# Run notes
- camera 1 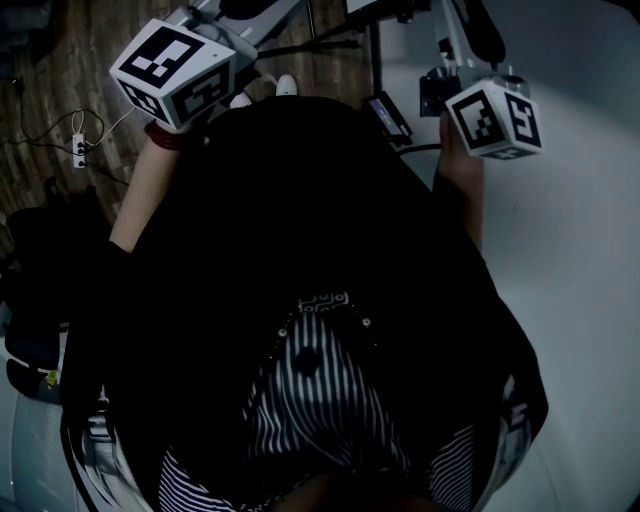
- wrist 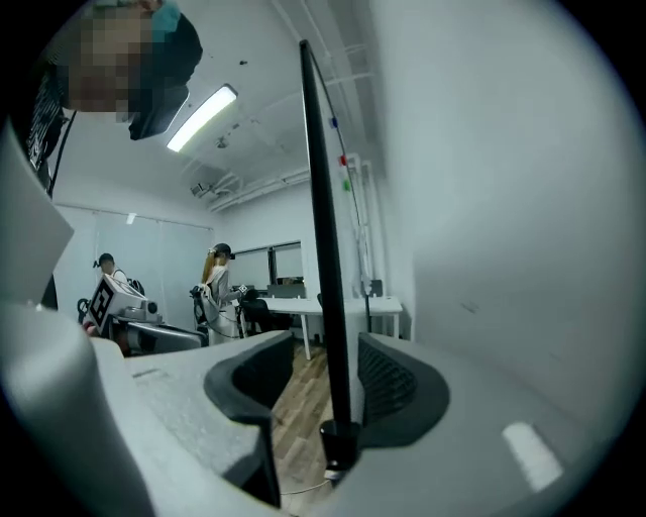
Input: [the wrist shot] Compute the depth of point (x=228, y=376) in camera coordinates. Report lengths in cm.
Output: 4.5 cm
